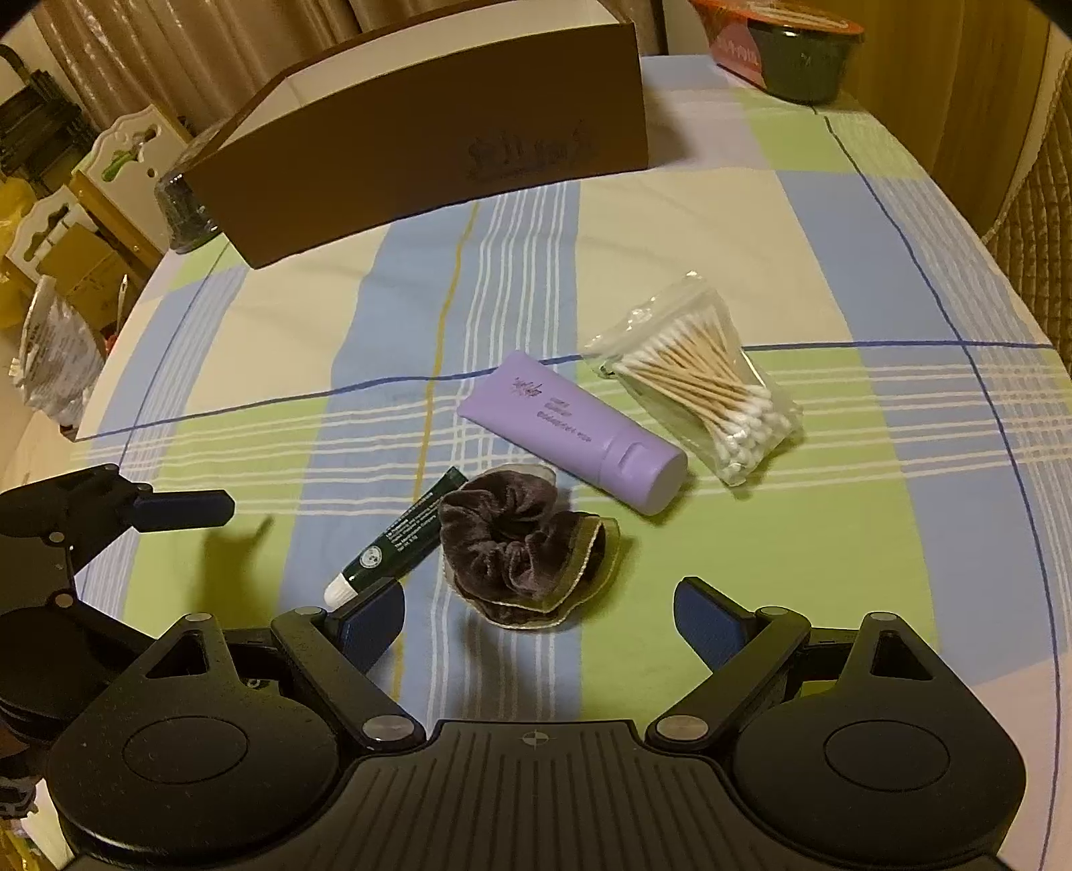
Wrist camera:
Q: Scanning the picture left to right like English text, which would you reach first, the green tube seen at [395, 537] or the purple tube seen at [577, 433]?
A: the green tube
Q: If the aim is to nudge the green tube seen at [395, 537] so it ends up further from the purple tube seen at [577, 433], should the gripper contact the green tube seen at [395, 537] on its right or left side from the camera's perspective?
A: right
Q: Splitting the image down the middle, would the right piece hold more or less of the dark container seen at [185, 208] than the left piece?
A: less
Q: Would turning the camera left swing it toward or away from the dark container seen at [185, 208]?
A: toward
